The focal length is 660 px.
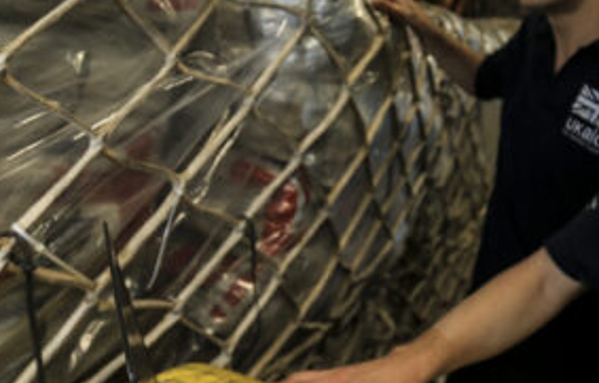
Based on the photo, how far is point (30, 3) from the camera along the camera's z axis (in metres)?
0.77

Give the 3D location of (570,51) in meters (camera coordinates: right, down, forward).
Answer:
(0.53, -0.27, 1.22)

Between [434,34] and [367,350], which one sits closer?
[434,34]

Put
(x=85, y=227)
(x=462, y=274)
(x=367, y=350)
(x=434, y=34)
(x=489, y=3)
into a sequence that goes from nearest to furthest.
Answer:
1. (x=85, y=227)
2. (x=434, y=34)
3. (x=367, y=350)
4. (x=462, y=274)
5. (x=489, y=3)

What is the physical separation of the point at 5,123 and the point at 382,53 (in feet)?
2.44

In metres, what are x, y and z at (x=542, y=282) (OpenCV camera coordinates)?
(0.32, 0.12, 0.85)

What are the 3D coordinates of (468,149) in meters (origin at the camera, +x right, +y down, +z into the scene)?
(0.54, -0.13, 2.04)

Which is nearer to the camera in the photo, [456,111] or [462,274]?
[456,111]

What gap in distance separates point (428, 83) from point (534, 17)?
0.31 metres

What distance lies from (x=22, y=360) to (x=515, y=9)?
8.66 m

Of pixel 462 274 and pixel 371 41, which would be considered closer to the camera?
pixel 371 41

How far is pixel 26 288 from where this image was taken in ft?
2.72

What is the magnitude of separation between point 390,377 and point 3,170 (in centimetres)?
48

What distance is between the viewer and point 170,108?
0.94 m

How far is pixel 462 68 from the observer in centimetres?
149

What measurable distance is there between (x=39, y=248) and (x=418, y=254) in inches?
48.4

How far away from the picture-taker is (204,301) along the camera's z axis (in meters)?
1.09

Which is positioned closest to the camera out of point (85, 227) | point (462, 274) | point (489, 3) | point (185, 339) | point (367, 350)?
point (85, 227)

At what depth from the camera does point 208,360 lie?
114 centimetres

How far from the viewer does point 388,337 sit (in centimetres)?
182

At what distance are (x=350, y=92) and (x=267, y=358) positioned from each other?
0.50 meters

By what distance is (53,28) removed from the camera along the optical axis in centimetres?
80

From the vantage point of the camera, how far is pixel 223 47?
3.33ft
